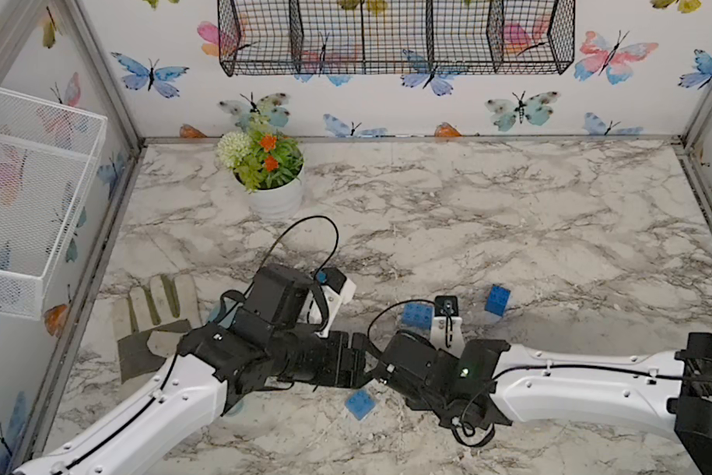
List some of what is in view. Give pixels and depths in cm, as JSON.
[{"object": "dark blue square lego brick", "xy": [499, 298], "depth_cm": 95.6}, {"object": "small blue lego brick", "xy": [361, 402], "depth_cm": 87.1}, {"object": "beige green work glove", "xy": [159, 314], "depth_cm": 96.8}, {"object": "white pot artificial plant", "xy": [270, 170], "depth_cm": 99.0}]
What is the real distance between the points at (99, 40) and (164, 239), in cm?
38.4
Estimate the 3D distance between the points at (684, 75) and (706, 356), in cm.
83.6
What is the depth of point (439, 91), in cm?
118.4
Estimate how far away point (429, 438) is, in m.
0.852
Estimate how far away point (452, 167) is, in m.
1.185
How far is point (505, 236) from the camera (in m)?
1.083
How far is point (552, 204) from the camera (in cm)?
113.4
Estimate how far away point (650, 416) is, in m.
0.474
